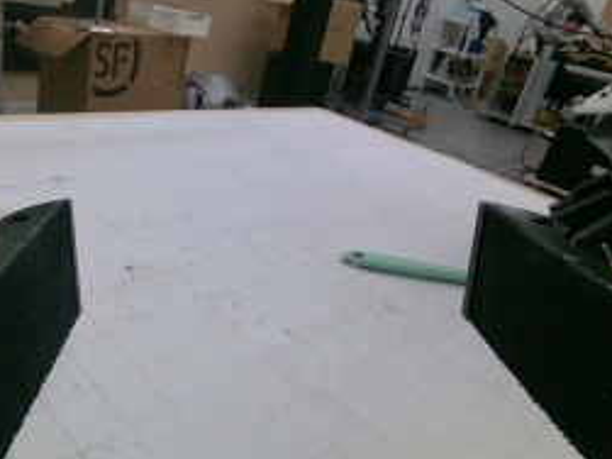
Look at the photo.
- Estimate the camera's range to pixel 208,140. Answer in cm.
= 50.3
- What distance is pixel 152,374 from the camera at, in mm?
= 209
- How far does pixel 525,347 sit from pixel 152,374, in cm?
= 15.5
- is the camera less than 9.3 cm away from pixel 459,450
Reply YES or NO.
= NO.
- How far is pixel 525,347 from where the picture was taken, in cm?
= 9.5
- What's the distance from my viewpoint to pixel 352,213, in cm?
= 42.7
